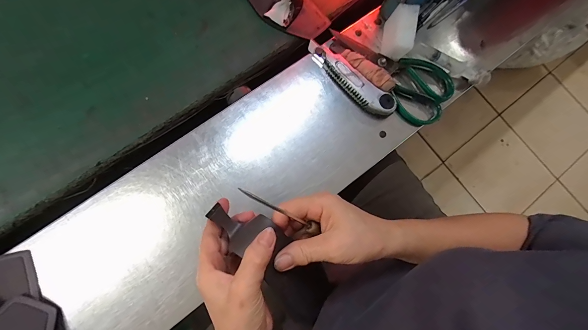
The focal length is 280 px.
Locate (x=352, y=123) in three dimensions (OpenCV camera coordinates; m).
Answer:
(0.088, -0.062, 0.416)

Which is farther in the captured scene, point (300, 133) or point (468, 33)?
point (468, 33)

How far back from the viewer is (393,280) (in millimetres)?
294

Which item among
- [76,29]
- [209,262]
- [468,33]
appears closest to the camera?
[209,262]

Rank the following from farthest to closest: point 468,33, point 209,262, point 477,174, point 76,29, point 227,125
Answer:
1. point 477,174
2. point 468,33
3. point 76,29
4. point 227,125
5. point 209,262

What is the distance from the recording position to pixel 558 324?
17.1 centimetres

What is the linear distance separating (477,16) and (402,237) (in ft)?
1.905

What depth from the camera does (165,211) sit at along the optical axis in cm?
36.9

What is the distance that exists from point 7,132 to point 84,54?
0.152 meters

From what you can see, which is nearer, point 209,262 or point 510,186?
point 209,262

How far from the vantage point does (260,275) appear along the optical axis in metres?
0.238

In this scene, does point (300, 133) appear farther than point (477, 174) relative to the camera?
No

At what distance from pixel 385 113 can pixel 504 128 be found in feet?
4.285

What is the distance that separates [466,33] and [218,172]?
0.632 metres

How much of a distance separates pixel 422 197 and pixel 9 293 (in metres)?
0.583

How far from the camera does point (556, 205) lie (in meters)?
1.341

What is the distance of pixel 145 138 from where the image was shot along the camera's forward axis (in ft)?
1.329

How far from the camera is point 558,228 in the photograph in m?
0.300

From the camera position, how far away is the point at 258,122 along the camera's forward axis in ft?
1.321

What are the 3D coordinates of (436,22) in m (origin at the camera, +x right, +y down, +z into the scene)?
(0.240, -0.241, 0.469)

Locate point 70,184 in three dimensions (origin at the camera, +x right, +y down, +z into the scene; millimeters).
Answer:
(-306, 27, 381)

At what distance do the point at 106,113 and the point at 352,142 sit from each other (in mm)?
366

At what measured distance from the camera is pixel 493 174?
131.1 centimetres
